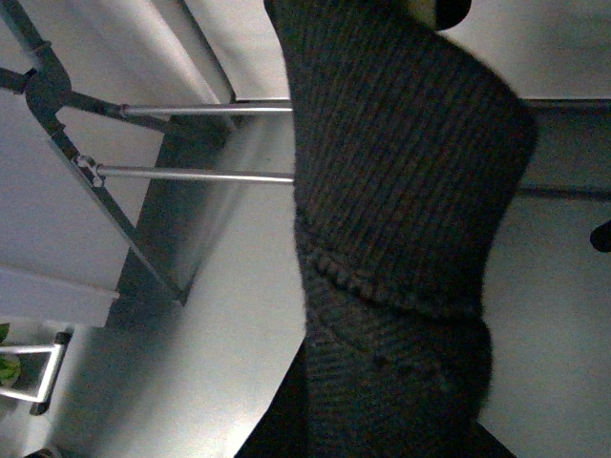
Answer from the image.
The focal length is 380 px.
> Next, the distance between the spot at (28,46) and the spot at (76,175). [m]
0.262 metres.
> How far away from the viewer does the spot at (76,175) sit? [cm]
85.3 centimetres.
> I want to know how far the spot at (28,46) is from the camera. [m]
0.730 metres.
